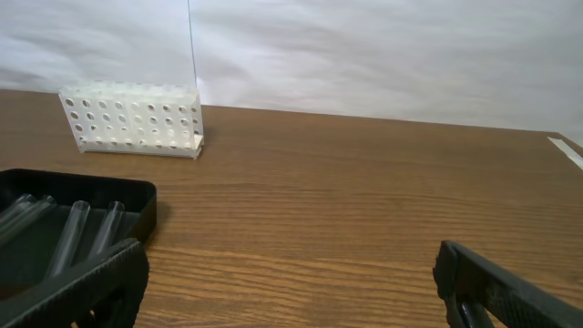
From the hand's current position, the test tube seen at 71,232 is to the left.
The range from the camera to the test tube seen at 71,232 is 31 cm.
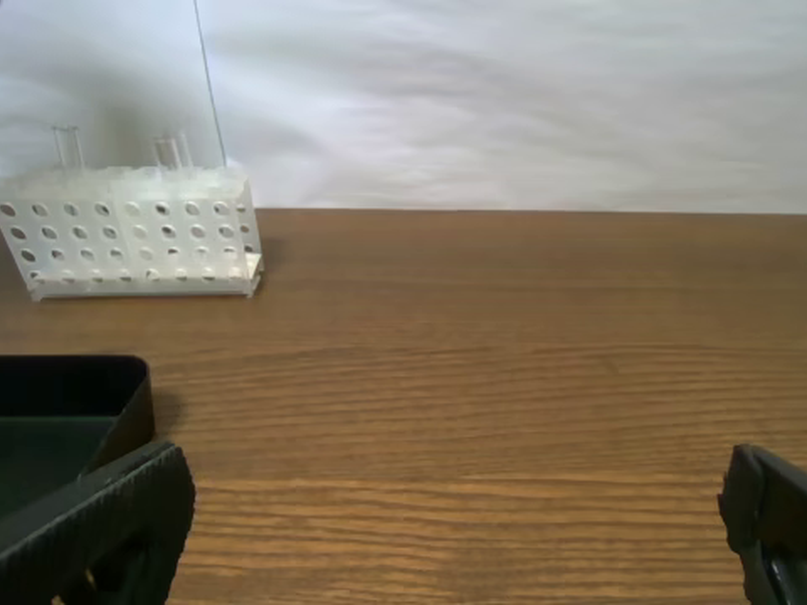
From the hand's current position, the black tray seen at 59,412 is to the left.
The range from the camera to the black tray seen at 59,412 is 33 cm.
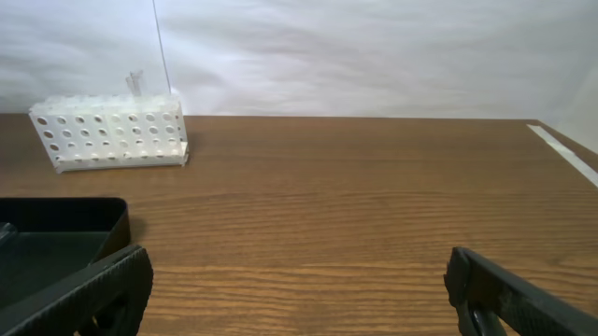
From the hand's current position, the black tray seen at 65,232 is to the left.
The range from the camera to the black tray seen at 65,232 is 33 cm.
